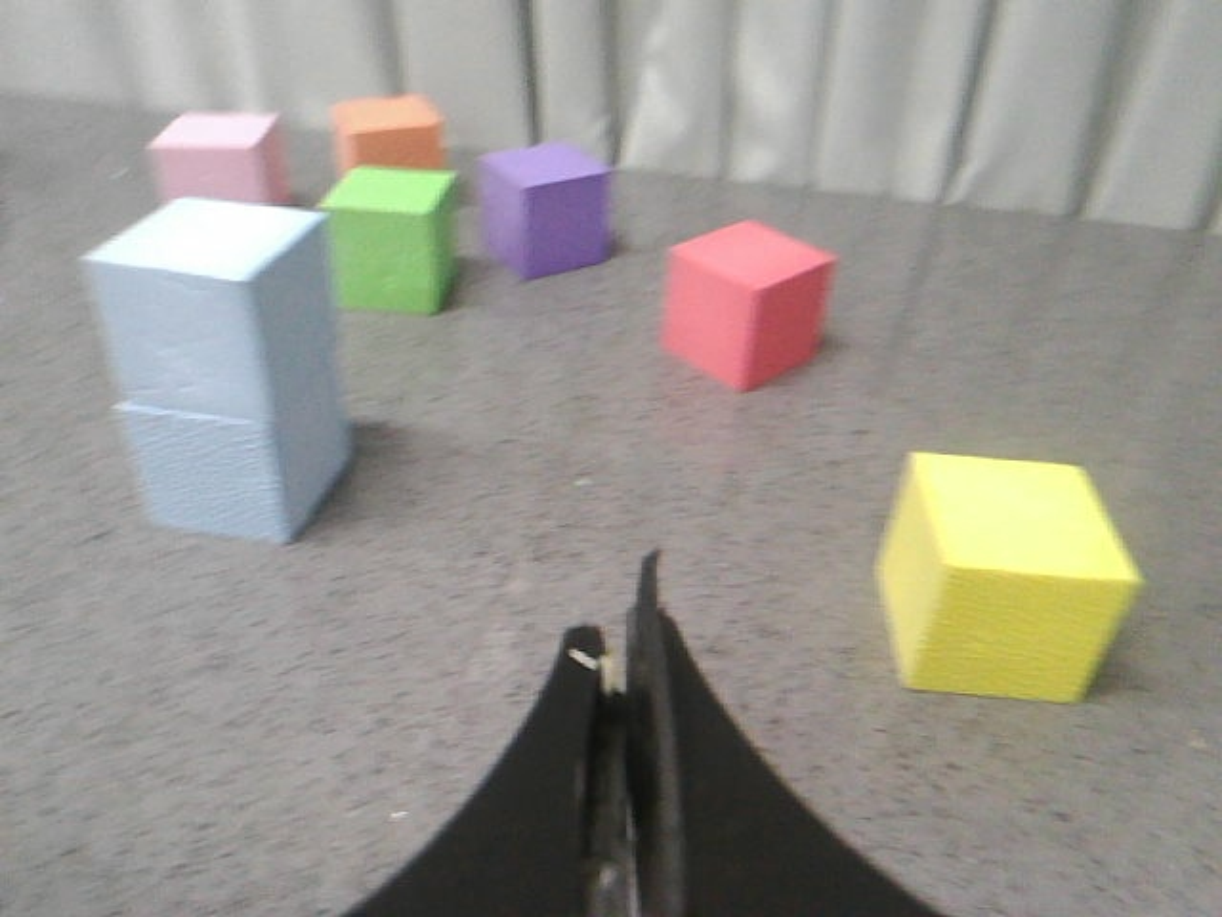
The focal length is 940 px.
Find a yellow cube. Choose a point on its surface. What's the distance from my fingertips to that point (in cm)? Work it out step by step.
Where the fingertips would meet: pixel (628, 694), depth ≈ 11.7 cm
Yellow cube: pixel (1003, 572), depth ≈ 29.7 cm
Forward = object depth - fingertip depth = 29.7 - 11.7 = 18.0 cm
Right of the fingertips ≈ 12.2 cm
Down from the fingertips ≈ 1.1 cm
Distance = sqrt(forward^2 + right^2 + down^2) = sqrt(18.0^2 + 12.2^2 + 1.1^2) = 21.8 cm
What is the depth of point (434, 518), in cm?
39.8
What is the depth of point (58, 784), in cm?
29.1
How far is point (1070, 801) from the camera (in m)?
0.299
